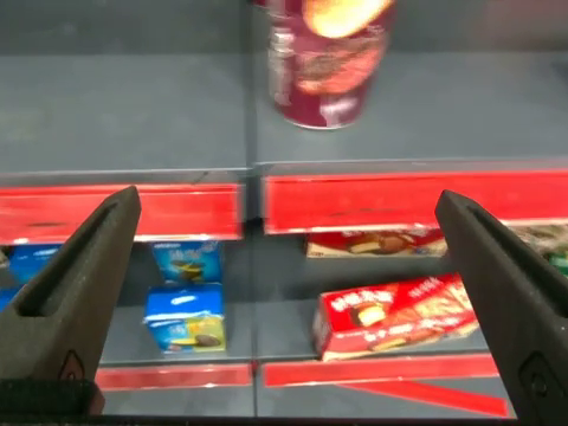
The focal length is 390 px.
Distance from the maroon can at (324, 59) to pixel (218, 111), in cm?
Roughly 8.7 centimeters
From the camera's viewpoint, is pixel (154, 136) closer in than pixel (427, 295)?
Yep
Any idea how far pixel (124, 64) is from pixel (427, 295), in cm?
Roughly 44.4 centimeters
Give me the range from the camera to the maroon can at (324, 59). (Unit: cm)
Roughly 23.0 centimeters
